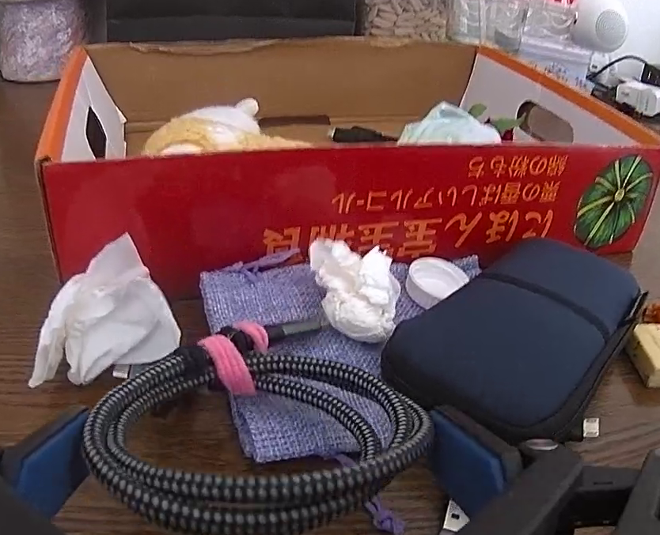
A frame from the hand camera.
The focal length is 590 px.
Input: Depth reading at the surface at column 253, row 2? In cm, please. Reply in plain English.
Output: Approximately 55.1 cm.
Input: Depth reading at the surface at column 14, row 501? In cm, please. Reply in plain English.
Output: Approximately 7.3 cm.
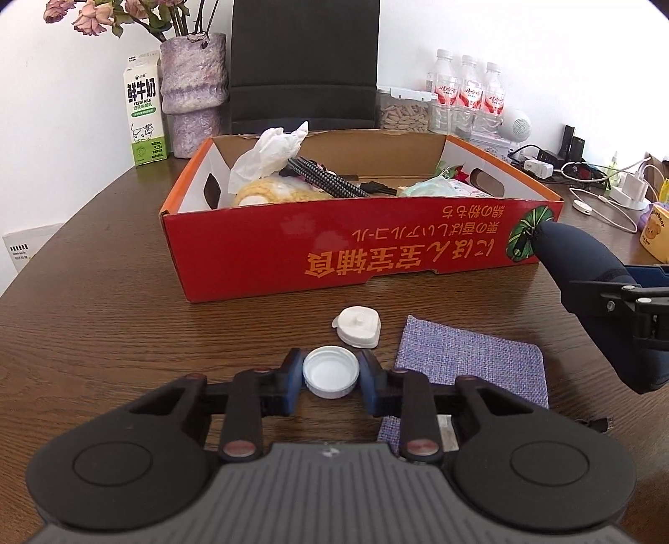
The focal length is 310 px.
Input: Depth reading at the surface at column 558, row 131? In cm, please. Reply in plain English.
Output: Approximately 60.4 cm.
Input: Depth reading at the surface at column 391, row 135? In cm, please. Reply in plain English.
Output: Approximately 38.2 cm.
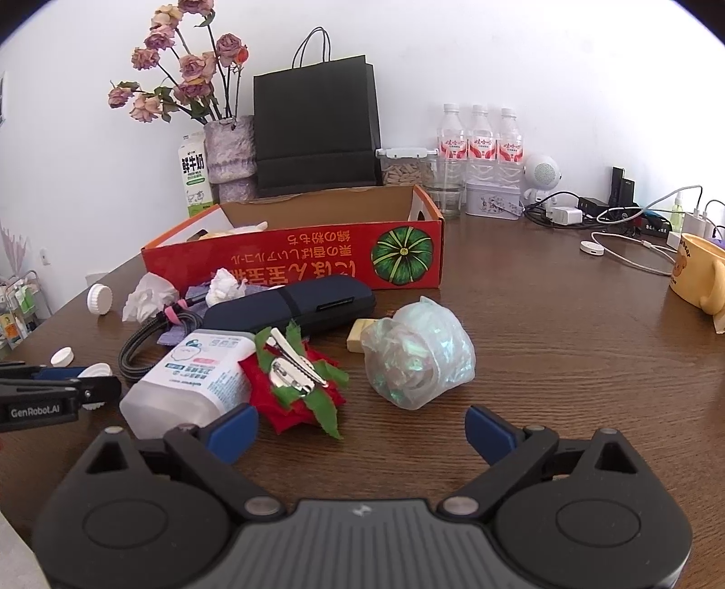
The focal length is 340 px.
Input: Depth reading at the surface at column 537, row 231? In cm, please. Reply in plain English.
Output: Approximately 50.4 cm.
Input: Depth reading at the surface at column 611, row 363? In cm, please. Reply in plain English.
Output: Approximately 21.4 cm.
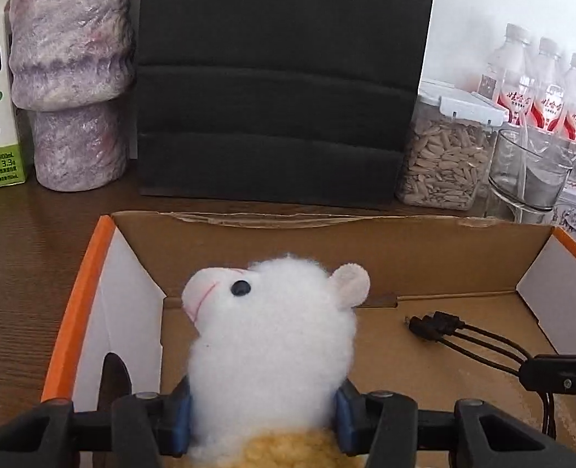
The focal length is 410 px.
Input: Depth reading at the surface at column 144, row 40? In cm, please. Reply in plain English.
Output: Approximately 31.6 cm.
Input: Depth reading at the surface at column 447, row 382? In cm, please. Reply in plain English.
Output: Approximately 22.7 cm.
